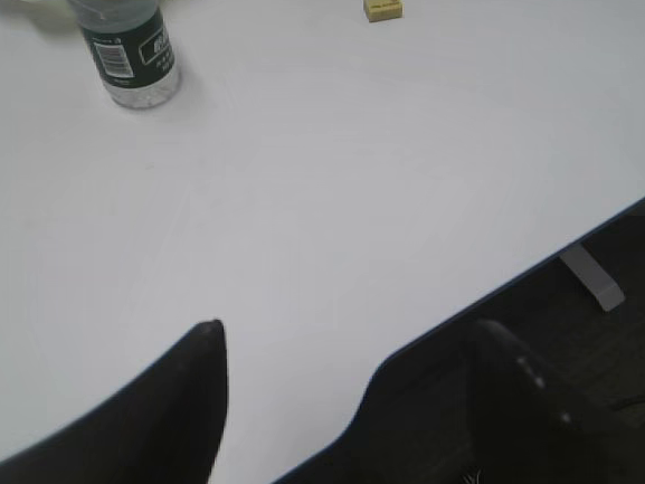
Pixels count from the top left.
Operator: need to line the fingers up with the eraser at column 382, row 7, which way, left or right?
1) left
2) right
Robot: 2) right
Operator: As viewed from the wrist camera, by how much is the eraser at column 382, row 7 above or below the gripper's line?
1) down: 70 mm
2) up: 70 mm
Robot: 2) up: 70 mm
Operator: Along the gripper's pointing direction, how far is the fingertip plane from the eraser at column 382, row 7?
1) 429 mm
2) 678 mm
Robot: 1) 429 mm
